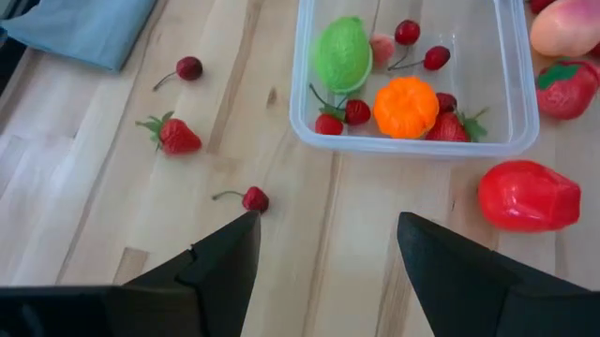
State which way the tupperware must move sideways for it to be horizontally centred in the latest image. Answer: Left
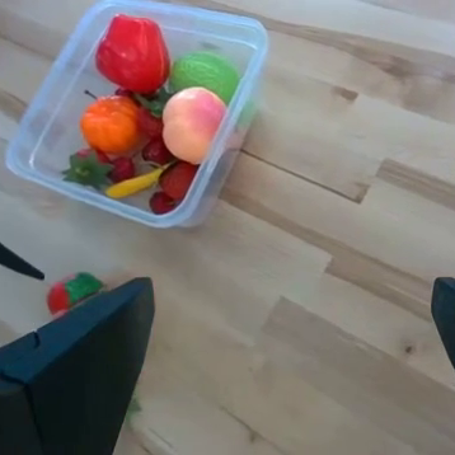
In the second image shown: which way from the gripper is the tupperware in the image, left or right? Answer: Left
